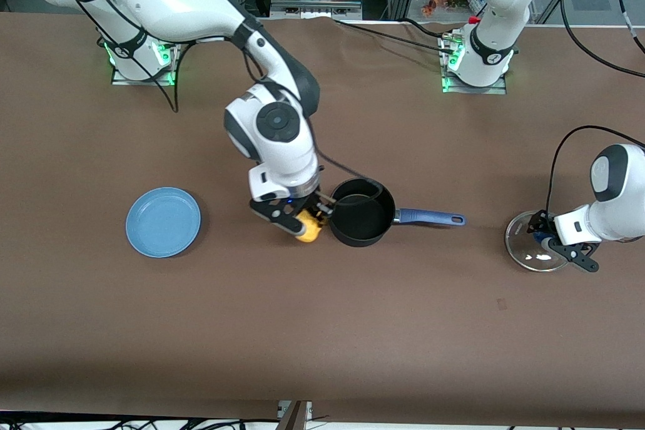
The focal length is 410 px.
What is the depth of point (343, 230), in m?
1.104
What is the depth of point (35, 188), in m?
1.142
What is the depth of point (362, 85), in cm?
125.0
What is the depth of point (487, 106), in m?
1.231
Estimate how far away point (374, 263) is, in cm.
107.7
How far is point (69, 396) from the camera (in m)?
0.969
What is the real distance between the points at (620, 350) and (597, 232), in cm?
40.2
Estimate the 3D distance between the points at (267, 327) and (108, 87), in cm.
88.1
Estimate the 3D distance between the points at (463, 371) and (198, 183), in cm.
84.8
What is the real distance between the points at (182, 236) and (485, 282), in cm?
80.4
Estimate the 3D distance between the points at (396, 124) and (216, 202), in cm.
57.4
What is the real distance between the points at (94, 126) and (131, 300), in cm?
54.4
